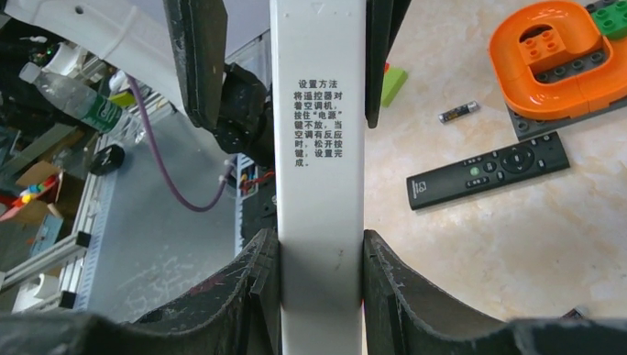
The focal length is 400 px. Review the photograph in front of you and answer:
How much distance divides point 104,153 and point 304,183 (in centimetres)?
85.7

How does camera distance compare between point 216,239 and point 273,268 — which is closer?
point 273,268

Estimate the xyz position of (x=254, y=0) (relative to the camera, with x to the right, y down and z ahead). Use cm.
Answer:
(-10.5, -31.7, 71.9)

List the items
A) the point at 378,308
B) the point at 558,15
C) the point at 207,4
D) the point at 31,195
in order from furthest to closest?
the point at 31,195 > the point at 558,15 > the point at 207,4 > the point at 378,308

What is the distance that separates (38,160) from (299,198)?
12.474ft

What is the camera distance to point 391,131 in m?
0.485

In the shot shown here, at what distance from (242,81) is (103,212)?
52.4 centimetres

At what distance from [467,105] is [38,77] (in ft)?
2.436

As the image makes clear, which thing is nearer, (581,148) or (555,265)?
(555,265)

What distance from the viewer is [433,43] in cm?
51.1

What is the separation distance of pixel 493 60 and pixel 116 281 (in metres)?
0.662

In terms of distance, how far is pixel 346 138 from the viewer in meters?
0.123

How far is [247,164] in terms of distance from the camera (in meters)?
0.613

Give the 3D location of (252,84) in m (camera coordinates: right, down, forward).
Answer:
(-0.073, -0.111, 0.481)

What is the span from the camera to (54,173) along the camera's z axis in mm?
2733

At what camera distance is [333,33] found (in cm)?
11.7

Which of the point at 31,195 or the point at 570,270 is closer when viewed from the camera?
the point at 570,270

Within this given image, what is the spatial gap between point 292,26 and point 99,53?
36.4 centimetres

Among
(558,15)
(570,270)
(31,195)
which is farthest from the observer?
(31,195)

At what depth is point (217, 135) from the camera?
48.3 cm

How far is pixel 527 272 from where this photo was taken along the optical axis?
12.93 inches

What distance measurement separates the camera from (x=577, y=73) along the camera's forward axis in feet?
1.203

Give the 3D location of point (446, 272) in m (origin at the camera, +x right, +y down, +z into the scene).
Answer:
(0.127, 0.090, 0.369)
